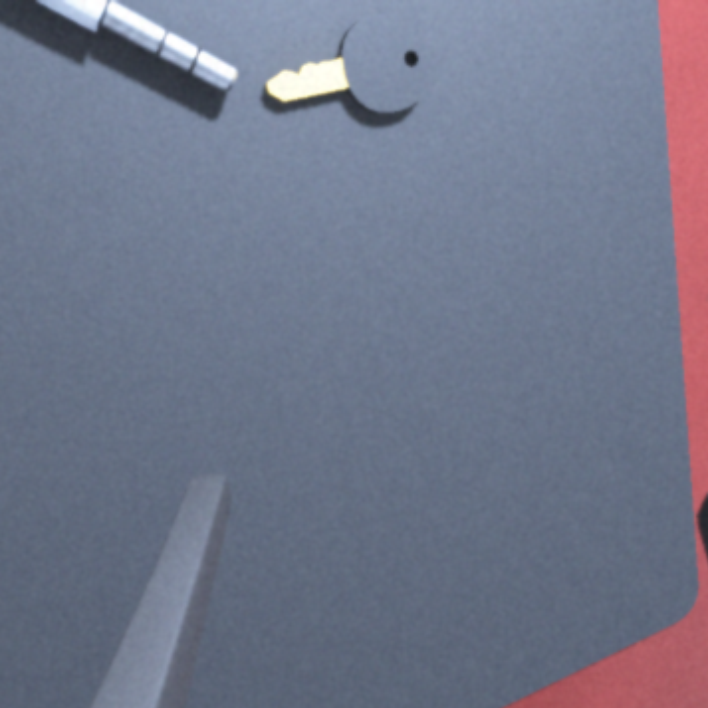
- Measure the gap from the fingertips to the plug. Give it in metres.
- 0.121 m
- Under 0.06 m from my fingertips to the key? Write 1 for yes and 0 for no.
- 0
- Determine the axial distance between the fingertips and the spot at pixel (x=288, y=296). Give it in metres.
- 0.079 m
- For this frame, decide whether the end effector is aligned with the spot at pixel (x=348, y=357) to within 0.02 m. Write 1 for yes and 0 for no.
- 0
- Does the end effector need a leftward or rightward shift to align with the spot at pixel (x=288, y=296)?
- left
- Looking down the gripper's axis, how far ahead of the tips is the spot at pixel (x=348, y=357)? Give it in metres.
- 0.077 m
